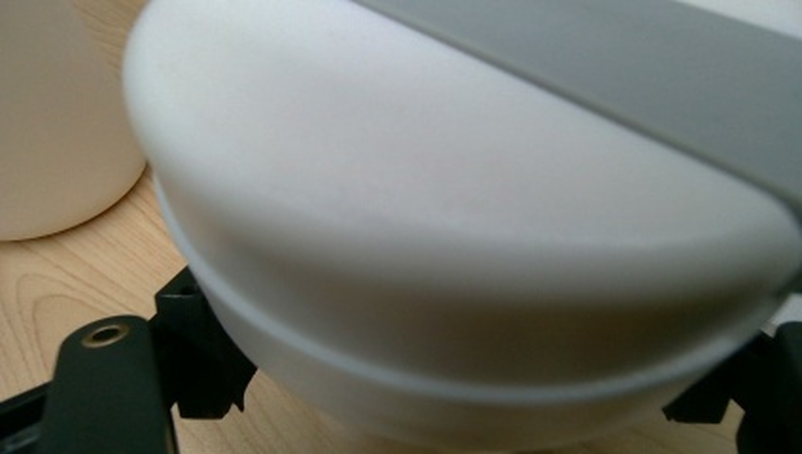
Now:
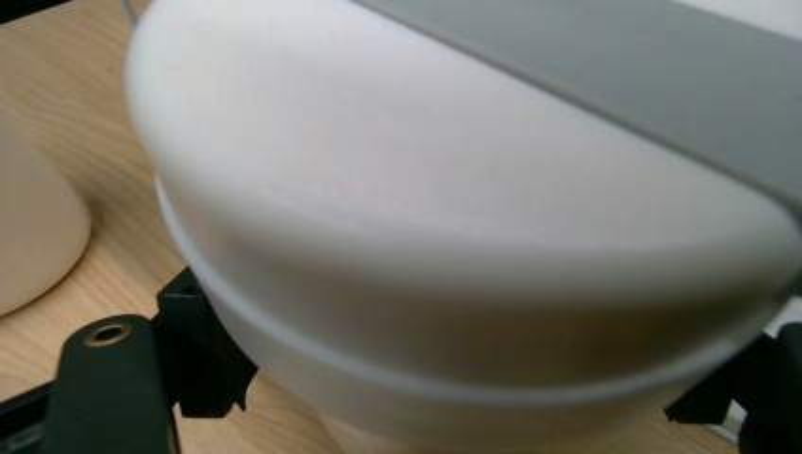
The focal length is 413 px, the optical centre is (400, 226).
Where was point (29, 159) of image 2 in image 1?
[95, 61]
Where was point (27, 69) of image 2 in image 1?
out of view
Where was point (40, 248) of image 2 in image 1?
[100, 162]
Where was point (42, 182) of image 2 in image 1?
[106, 89]
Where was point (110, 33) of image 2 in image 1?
out of view
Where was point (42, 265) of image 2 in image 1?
[100, 182]
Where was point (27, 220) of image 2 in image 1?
[90, 128]
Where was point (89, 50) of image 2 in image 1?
out of view
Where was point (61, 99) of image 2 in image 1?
[109, 26]
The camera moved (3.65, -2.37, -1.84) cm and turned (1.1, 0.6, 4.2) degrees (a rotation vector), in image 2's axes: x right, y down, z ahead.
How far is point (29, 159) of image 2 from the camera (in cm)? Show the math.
In image 1: (95, 61)
Lens distortion: small
Corrected for the turn = (95, 61) rotated by (-1.1, -0.6, -4.2) degrees = (79, 92)
Shift in y = 92 − 159 = -67 px
Pixels from centre = 92 − 226 = -134 px
Depth = (focal length × move down − pixels from centre × move ahead) / shift = (413 × (-2.37) − (-134) × (-1.84)) / (-67) = (-978.81 − 246.56) / (-67) = -1225.37 / (-67) = 18.3 cm
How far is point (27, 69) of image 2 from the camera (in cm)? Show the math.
In image 1: out of view, so can't triangulate
Estimated depth ≈ 33.0 cm
